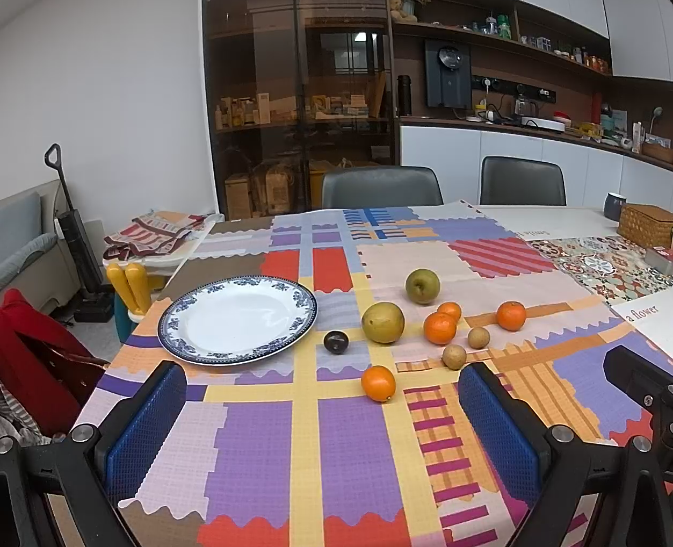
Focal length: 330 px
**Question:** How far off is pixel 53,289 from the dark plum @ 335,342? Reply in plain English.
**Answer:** It comes to 208.6 cm.

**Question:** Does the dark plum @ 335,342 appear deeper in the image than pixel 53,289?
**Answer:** no

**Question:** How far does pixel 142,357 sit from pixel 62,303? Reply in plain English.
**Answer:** Best guess: 196.1 cm.

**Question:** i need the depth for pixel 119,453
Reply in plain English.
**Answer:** 5.8 cm, roughly.

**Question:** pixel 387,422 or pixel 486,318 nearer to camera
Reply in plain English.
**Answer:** Pretty sure it's pixel 387,422.

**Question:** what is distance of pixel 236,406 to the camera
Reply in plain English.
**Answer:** It's roughly 30.1 cm from the lens.

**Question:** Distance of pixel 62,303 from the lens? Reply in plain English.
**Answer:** The depth is 158.7 cm.

